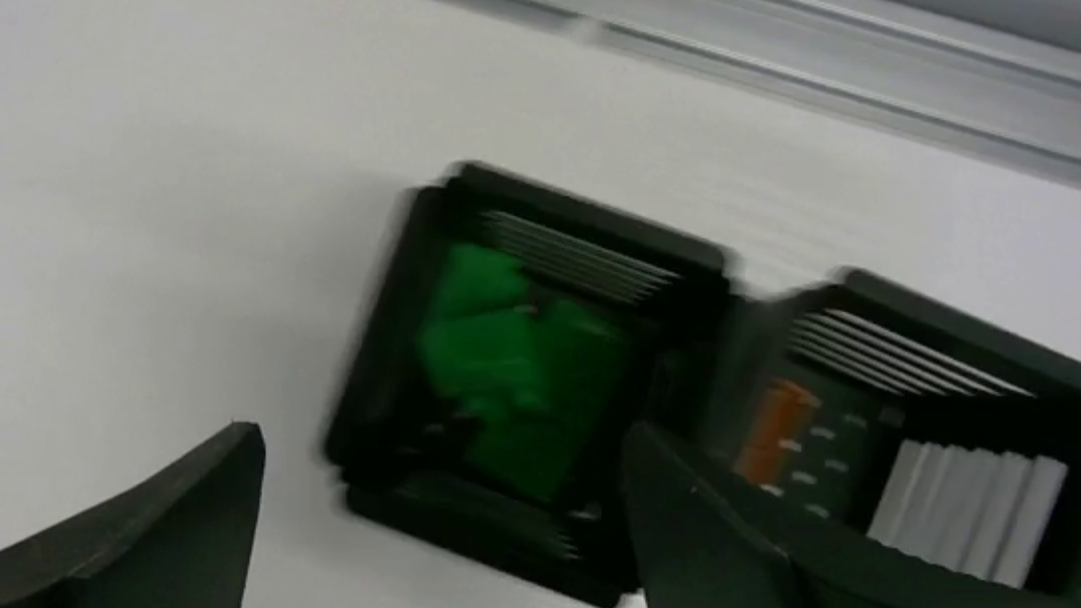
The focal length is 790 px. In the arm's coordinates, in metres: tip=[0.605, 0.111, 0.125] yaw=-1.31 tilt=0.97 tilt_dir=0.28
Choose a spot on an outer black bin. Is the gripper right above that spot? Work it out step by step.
Outer black bin: pixel (466, 447)
Going straight down, the gripper lands at: (457, 430)
Offset right in the image ≈ 0.003 m
Offset up in the image ≈ -0.006 m
Image right, in the arm's axes = (cos(yaw), sin(yaw)) = (cos(-1.31), sin(-1.31)) = (0.258, -0.966)
Image up, in the arm's axes = (-sin(yaw), cos(yaw)) = (0.966, 0.258)
Move = offset right · image right + offset up · image up = 0.003 · (0.258, -0.966) + (-0.006) · (0.966, 0.258) = (-0.005, -0.004) m
New position = tip + move = (0.605, 0.111) + (-0.005, -0.004) = (0.600, 0.107) m
Distance to move = √((-0.005)² + (-0.004)²) = 0.006 m
Lined up (within 0.02 m)? 0.006 < 0.02, so yes
